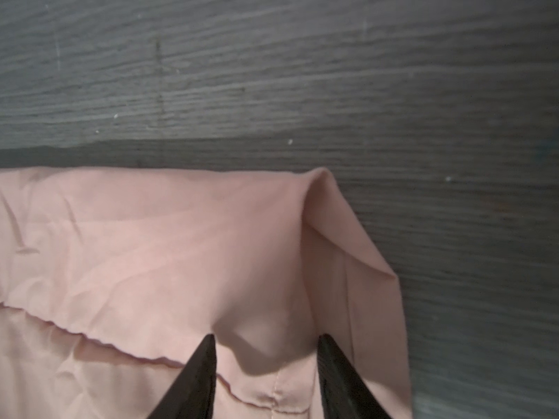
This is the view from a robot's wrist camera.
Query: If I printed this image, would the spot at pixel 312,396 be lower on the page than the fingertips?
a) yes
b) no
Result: a) yes
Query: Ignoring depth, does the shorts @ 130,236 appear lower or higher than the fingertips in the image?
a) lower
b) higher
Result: b) higher
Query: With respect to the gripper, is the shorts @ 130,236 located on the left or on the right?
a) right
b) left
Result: b) left
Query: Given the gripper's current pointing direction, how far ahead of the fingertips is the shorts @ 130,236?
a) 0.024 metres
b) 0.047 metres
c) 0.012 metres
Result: a) 0.024 metres
